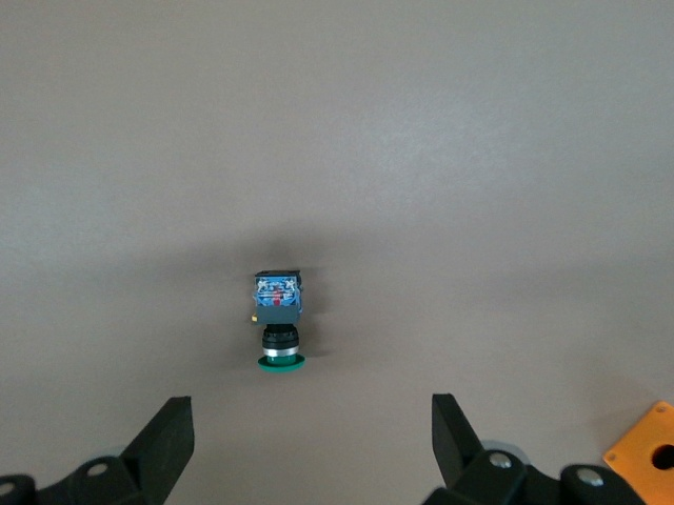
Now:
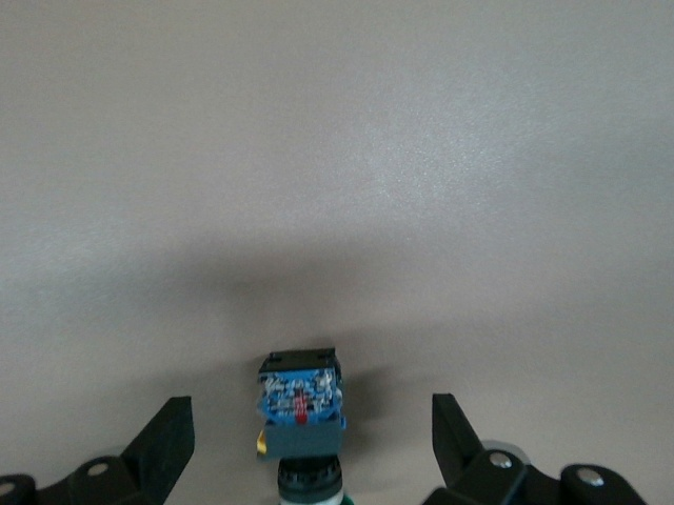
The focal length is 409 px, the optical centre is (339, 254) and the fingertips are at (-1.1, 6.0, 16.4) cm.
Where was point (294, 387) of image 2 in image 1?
[273, 285]
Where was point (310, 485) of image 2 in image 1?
[279, 339]
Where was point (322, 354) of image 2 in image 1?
[291, 271]
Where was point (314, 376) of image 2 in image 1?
[284, 280]
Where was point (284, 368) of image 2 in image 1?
[269, 275]
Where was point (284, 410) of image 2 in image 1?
[267, 297]
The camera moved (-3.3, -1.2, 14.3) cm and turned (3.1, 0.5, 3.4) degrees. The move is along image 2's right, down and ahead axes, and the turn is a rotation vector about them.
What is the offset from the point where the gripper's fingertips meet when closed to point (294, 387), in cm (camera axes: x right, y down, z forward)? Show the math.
In image 1: (273, 285)
Lens distortion: small
With the camera's turn undone = (273, 285) rotated by (-3.1, -0.5, -3.4) degrees = (272, 311)
Shift in y = 311 - 387 = -76 px
Pixels from centre = 311 - 254 = 57 px
Depth = (focal length * move down - pixels from centre * move ahead) / shift = (409 * (-1.2) - 57 * 14.3) / (-76) = (-490.8 - 815.1) / (-76) = -1305.9 / (-76) = 17.2 cm
Right of the camera = (x - centre x) * depth / focal length = (294 - 339) * 17.2 / 409 = -1.9 cm
Down from the camera = (y - centre y) * depth / focal length = (387 - 254) * 17.2 / 409 = 5.6 cm
Offset = (right, down, depth) - fingertips = (-1.9, 5.6, 17.2) - (-1.1, 6.0, 16.4) = (-0.8, -0.4, 0.8) cm
Between the fingers? maybe
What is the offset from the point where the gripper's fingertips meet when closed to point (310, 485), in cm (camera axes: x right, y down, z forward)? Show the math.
In image 1: (279, 339)
Lens distortion: small
With the camera's turn undone = (279, 339) rotated by (-3.1, -0.5, -3.4) degrees = (280, 366)
Shift in y = 366 - 485 = -119 px
Pixels from centre = 366 - 254 = 112 px
Depth = (focal length * move down - pixels from centre * move ahead) / shift = (409 * (-1.2) - 112 * 14.3) / (-119) = (-490.8 - 1601.6) / (-119) = -2092.4 / (-119) = 17.6 cm
Right of the camera: about -1.3 cm
Down from the camera: about 10.1 cm
Offset = (right, down, depth) - fingertips = (-1.3, 10.1, 17.6) - (-1.1, 6.0, 16.4) = (-0.2, 4.1, 1.2) cm
Between the fingers? no
